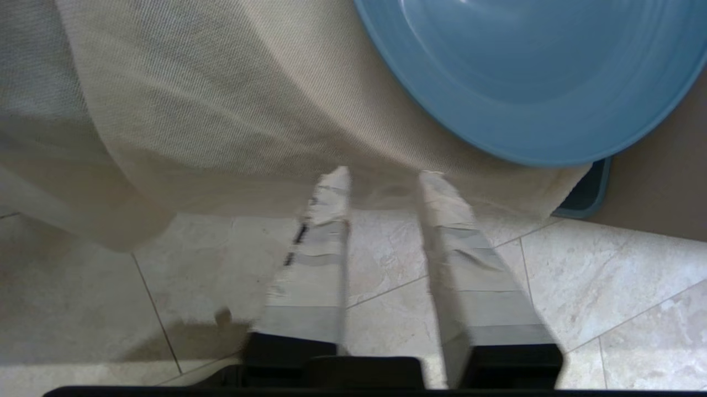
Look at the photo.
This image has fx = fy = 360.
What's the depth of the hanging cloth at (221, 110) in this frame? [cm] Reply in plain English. The scene depth at the hanging cloth at (221, 110) is 14.7 cm.
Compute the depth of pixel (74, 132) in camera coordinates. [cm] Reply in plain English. The distance between the lens and pixel (74, 132) is 15.3 cm.
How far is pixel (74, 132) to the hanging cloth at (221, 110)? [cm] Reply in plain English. distance from pixel (74, 132) to the hanging cloth at (221, 110) is roughly 6.6 cm
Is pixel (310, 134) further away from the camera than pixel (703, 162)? no
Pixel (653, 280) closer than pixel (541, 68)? no
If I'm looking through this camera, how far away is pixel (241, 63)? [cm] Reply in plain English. The camera is separated from pixel (241, 63) by 13.8 cm.
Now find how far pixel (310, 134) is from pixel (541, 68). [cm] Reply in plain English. distance from pixel (541, 68) to pixel (310, 134) is roughly 11.6 cm
